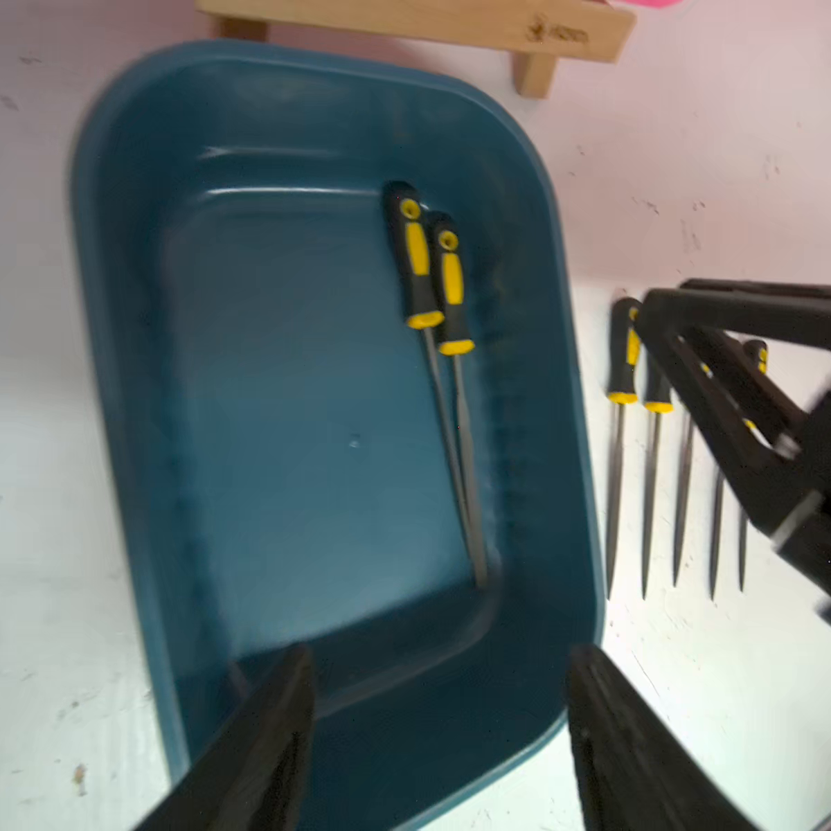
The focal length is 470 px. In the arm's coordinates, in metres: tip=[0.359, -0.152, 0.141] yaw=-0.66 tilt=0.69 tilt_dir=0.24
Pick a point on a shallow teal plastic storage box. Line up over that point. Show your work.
Shallow teal plastic storage box: pixel (292, 529)
Where the gripper would land: (313, 545)
Error right in the picture ≈ -0.008 m
Error up in the picture ≈ 0.007 m
Picture right, in the arm's axes = (cos(yaw), sin(yaw)) = (cos(-0.66), sin(-0.66)) = (0.790, -0.613)
Picture up, in the arm's axes = (-sin(yaw), cos(yaw)) = (0.613, 0.790)
Move = error right * picture right + error up * picture up = -0.008 * (0.790, -0.613) + 0.007 * (0.613, 0.790) = (-0.002, 0.010) m
Target = tip + move = (0.359, -0.152) + (-0.002, 0.010) = (0.357, -0.142) m
Distance to move = sqrt((-0.002)^2 + 0.010^2) = 0.010 m
Lined up already (within 0.02 m)? 0.010 < 0.02, so yes
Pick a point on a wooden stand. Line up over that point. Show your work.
Wooden stand: pixel (541, 30)
Where the gripper would land: (313, 545)
Error right in the picture ≈ 0.084 m
Error up in the picture ≈ 0.210 m
Picture right, in the arm's axes = (cos(yaw), sin(yaw)) = (cos(-0.66), sin(-0.66)) = (0.790, -0.613)
Picture up, in the arm's axes = (-sin(yaw), cos(yaw)) = (0.613, 0.790)
Move = error right * picture right + error up * picture up = 0.084 * (0.790, -0.613) + 0.210 * (0.613, 0.790) = (0.195, 0.114) m
Target = tip + move = (0.359, -0.152) + (0.195, 0.114) = (0.554, -0.038) m
Distance to move = sqrt(0.195^2 + 0.114^2) = 0.226 m
Lined up already (within 0.02 m)? 0.226 >= 0.02, so no
